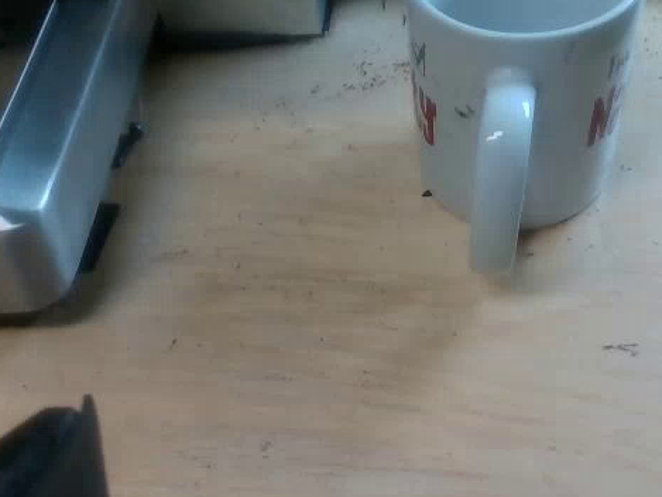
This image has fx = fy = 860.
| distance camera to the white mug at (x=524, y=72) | 27.4 centimeters. |
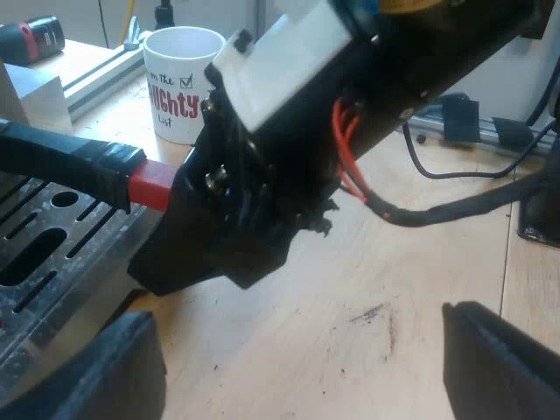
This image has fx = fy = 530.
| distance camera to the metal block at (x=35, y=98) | 46.5 centimeters. |
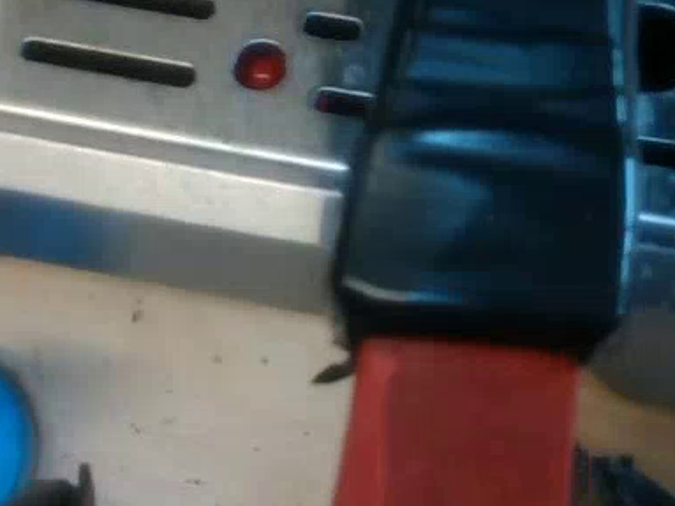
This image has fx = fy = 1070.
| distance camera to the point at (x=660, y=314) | 19.9 centimeters. |
